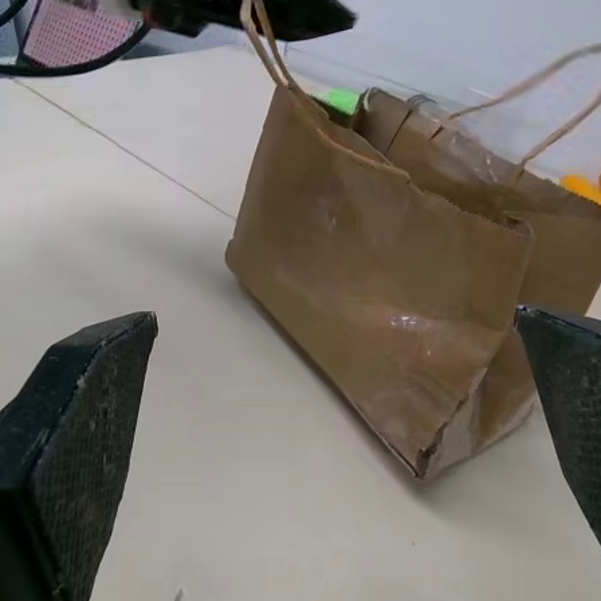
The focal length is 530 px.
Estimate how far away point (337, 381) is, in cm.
29.4
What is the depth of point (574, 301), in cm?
22.9
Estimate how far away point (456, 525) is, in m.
0.254
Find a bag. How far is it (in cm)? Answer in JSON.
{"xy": [393, 271], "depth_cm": 26.3}
